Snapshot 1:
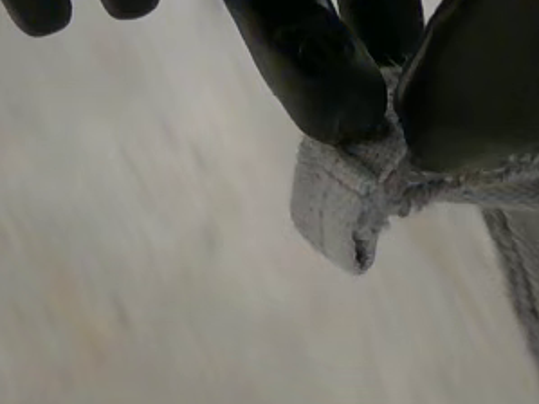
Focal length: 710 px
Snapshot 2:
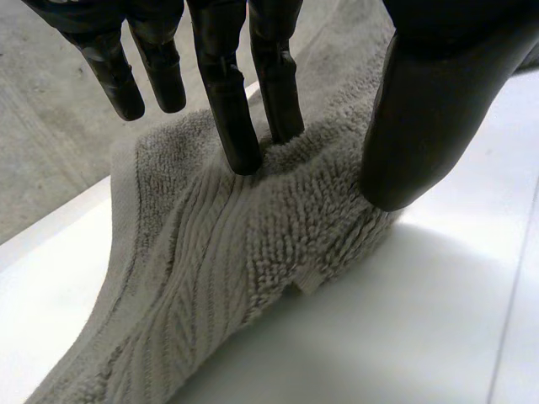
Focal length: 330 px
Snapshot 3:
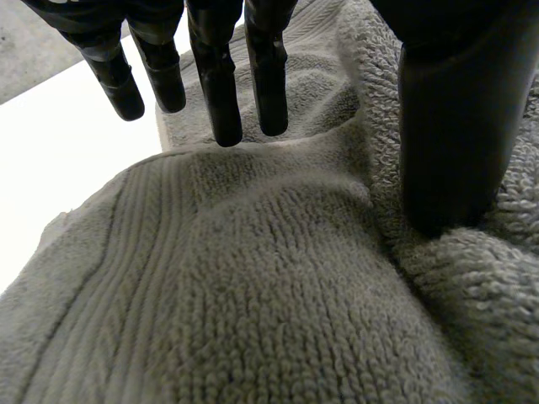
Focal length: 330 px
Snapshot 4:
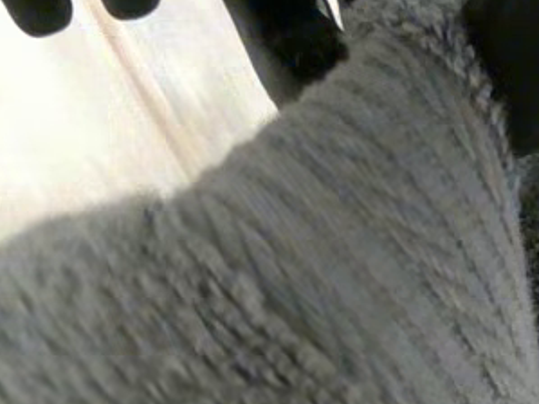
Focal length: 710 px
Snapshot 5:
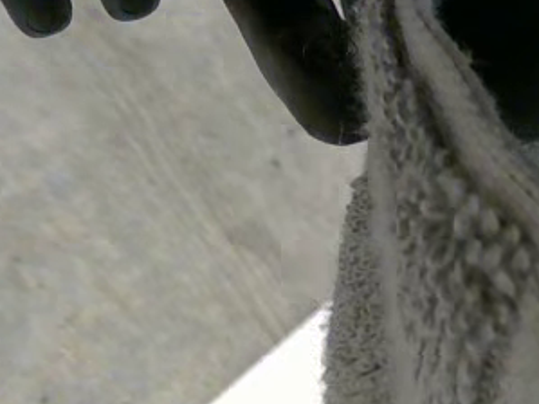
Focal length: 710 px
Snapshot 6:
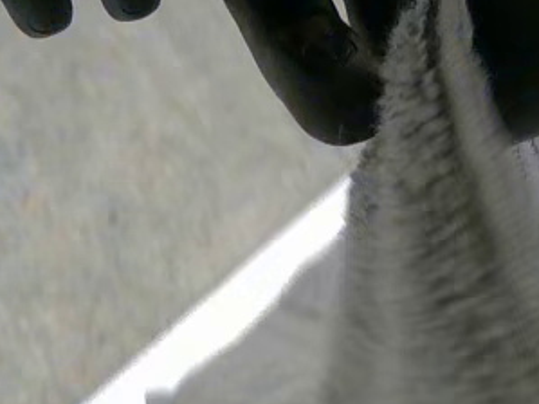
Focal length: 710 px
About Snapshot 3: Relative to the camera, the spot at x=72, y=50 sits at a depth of 0.630 m.
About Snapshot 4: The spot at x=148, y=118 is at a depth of 0.700 m.
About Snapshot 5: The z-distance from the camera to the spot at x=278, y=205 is 0.741 m.
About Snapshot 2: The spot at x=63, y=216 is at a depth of 0.433 m.
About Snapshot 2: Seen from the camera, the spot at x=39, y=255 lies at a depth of 0.335 m.
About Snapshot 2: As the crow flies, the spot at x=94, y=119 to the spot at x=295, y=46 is 0.545 m.
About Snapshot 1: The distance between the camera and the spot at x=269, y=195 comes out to 0.681 m.
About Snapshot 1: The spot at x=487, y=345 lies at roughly 0.583 m from the camera.
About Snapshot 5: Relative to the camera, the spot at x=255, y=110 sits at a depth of 0.742 m.
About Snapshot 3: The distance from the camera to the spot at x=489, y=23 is 0.061 m.
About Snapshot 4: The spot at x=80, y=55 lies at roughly 0.719 m from the camera.
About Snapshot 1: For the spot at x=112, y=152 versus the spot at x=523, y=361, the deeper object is the spot at x=112, y=152.
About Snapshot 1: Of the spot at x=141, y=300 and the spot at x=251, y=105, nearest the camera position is the spot at x=141, y=300.
